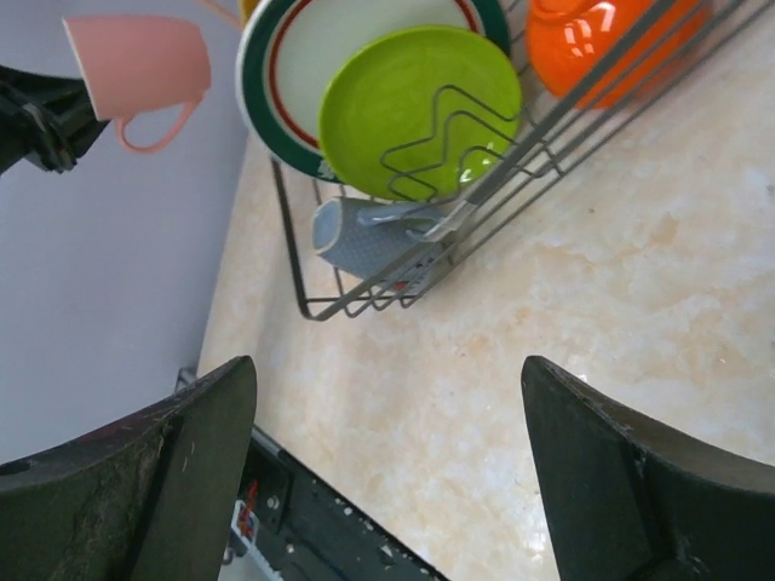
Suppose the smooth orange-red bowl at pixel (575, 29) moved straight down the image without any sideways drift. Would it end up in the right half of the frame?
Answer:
Yes.
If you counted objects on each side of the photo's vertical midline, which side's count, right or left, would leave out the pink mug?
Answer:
Right.
